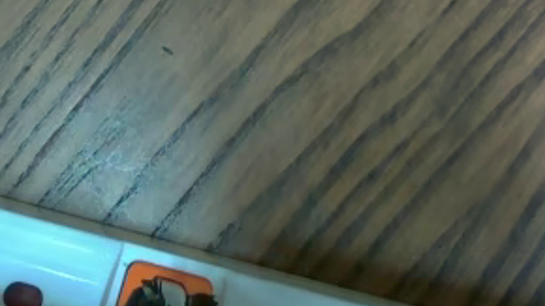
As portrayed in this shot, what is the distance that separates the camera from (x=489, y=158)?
0.134 metres

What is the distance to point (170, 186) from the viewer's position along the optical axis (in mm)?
128

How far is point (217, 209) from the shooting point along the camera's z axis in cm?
12.9

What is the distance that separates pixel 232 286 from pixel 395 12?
0.225 feet

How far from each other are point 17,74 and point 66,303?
0.178 feet

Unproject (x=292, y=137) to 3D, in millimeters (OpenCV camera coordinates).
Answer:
(4, -3, 131)

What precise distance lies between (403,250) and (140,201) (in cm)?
5.5

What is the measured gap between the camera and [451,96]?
0.439 feet

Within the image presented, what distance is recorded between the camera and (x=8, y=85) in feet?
0.415

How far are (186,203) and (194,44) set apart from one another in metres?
0.034

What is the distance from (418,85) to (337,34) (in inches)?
0.78

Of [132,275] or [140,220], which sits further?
[140,220]

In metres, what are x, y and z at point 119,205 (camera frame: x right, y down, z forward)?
(-0.033, 0.011, 0.127)

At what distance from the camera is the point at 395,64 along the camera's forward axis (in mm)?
133

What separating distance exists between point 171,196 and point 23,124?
36 mm

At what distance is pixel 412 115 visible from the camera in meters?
0.133

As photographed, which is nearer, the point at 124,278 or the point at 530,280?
the point at 124,278

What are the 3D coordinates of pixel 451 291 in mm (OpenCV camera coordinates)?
(35, 28, 132)

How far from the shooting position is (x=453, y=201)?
13.3cm

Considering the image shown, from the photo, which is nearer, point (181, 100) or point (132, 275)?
point (132, 275)

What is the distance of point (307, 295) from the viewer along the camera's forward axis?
0.352ft
